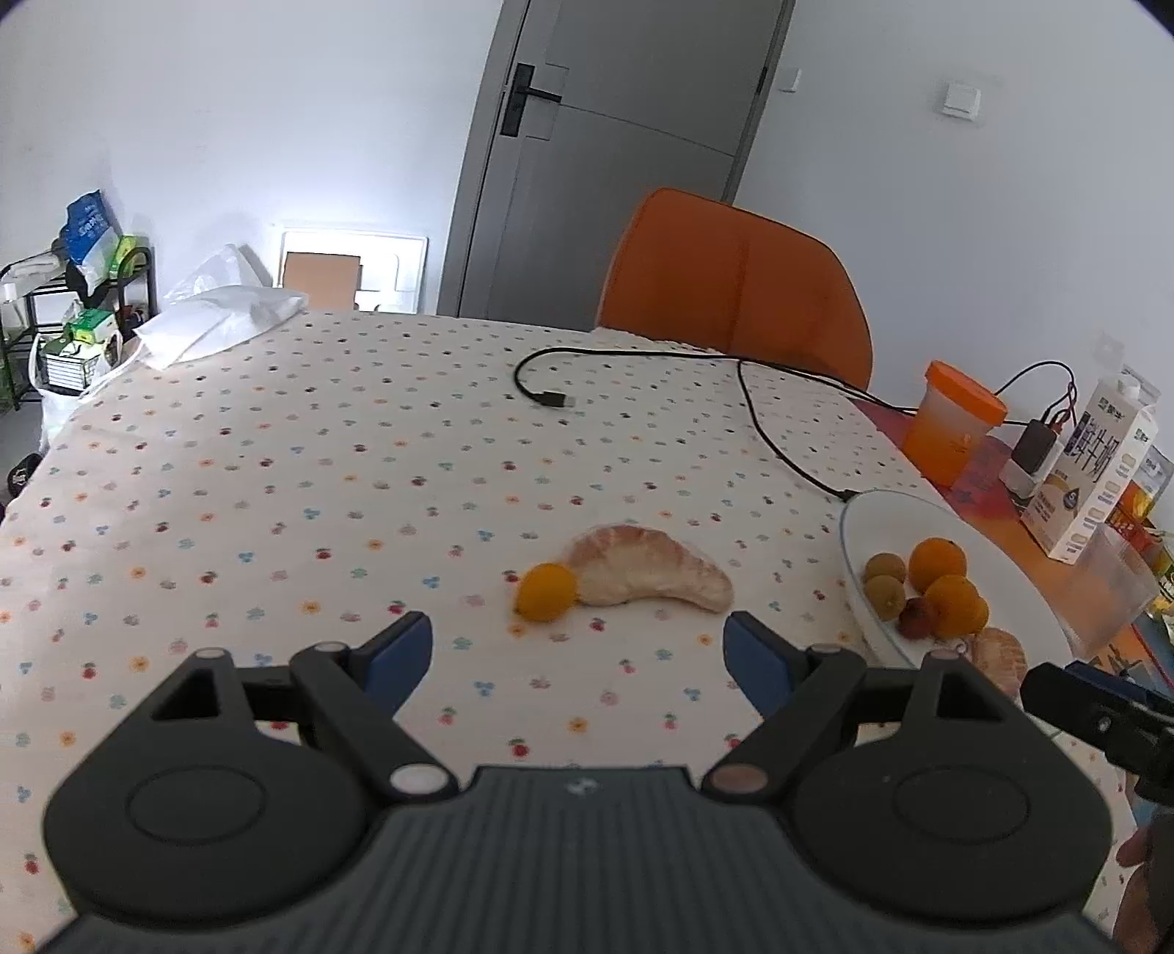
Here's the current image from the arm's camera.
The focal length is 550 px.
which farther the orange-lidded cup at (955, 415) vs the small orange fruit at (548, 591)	The orange-lidded cup
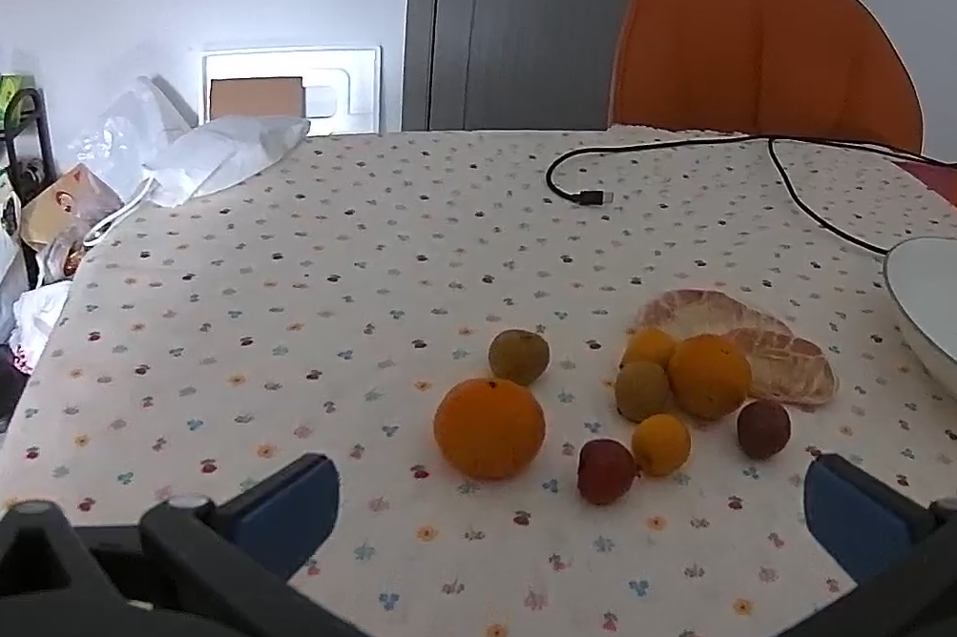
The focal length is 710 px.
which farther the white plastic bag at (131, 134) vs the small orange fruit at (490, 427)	The white plastic bag
